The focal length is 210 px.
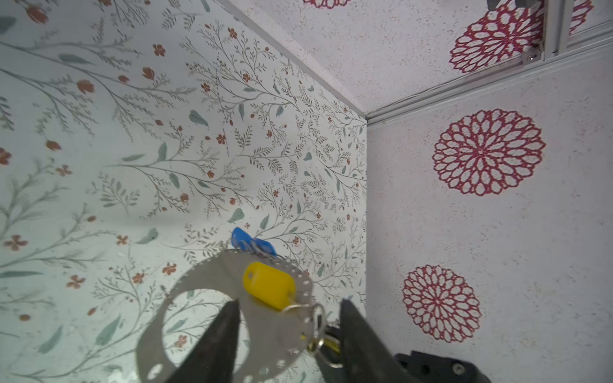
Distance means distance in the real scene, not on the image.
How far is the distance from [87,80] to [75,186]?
0.120m

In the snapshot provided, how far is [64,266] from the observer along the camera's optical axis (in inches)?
9.10

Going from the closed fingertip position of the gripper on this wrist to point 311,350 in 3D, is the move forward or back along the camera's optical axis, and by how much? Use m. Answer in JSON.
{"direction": "forward", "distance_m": 0.021}

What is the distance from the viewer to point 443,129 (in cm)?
61.4

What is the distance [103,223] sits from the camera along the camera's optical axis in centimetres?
25.6

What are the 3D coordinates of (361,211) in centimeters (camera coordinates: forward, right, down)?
(65.2, 22.3, 6.2)

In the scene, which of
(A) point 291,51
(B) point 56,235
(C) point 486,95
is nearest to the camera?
(B) point 56,235

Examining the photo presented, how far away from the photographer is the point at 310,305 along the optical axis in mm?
123

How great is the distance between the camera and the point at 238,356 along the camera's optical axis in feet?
1.147

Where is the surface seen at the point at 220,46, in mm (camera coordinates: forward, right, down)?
(379, -119, -237)

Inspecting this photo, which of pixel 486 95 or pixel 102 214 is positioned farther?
pixel 486 95

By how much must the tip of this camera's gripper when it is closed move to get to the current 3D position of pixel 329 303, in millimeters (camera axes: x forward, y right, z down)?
(422, 101, 206)

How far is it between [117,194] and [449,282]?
715 millimetres

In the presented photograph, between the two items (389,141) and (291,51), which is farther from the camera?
(389,141)

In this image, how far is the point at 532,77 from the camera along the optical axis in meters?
0.496

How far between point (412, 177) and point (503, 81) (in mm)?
292

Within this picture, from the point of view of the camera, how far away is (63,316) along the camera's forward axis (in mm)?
227

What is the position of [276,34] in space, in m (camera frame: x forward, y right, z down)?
(0.486, -0.026, -0.328)

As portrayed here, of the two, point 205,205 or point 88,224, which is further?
point 205,205

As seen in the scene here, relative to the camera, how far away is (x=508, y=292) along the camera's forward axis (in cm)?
46.8

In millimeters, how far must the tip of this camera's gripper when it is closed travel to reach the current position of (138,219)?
267

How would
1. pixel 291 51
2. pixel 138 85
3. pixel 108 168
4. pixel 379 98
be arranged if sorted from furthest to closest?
pixel 379 98
pixel 291 51
pixel 138 85
pixel 108 168

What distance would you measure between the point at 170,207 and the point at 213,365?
11.14 inches

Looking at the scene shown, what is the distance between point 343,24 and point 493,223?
550 mm

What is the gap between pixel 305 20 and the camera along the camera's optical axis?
0.461 meters

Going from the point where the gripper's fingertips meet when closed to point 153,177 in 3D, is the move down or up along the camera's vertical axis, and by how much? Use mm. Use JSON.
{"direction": "up", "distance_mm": 66}

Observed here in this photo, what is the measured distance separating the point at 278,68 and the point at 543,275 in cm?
68.0
